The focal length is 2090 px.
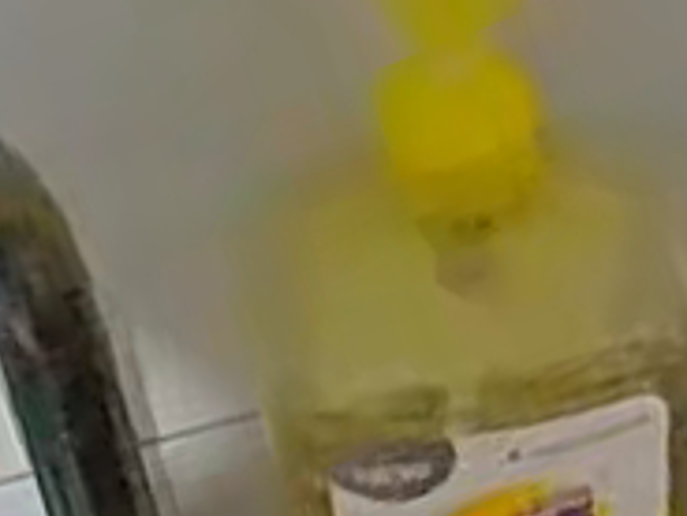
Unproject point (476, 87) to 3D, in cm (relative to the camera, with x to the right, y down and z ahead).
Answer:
(2.8, -3.6, 45.0)

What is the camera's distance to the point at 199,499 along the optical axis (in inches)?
23.34

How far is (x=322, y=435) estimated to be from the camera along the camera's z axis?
46.5cm

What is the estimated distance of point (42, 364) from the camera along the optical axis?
40.3 centimetres

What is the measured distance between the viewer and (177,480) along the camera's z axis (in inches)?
23.07

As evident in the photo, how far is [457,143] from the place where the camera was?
17.78 inches

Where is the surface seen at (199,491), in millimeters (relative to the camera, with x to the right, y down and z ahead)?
(-41, 66, 592)

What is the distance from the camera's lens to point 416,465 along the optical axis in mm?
469

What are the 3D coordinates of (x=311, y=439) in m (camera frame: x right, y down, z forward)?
(-0.007, 0.041, 0.466)

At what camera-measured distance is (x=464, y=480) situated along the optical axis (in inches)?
18.66

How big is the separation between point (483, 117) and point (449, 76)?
12mm

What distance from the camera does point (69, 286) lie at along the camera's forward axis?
0.386 metres

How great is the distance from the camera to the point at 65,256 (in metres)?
0.382
